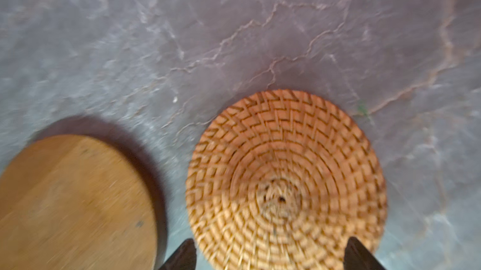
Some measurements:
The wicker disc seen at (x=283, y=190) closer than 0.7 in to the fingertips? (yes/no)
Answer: No.
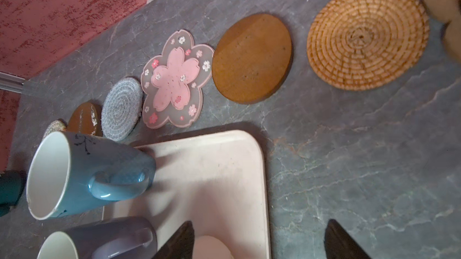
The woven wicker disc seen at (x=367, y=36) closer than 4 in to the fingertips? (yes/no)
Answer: No.
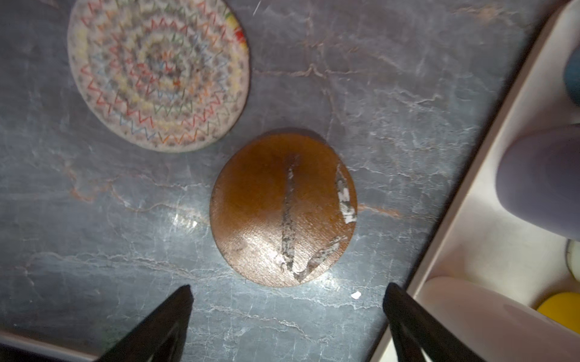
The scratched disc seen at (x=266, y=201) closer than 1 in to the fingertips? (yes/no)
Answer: No.
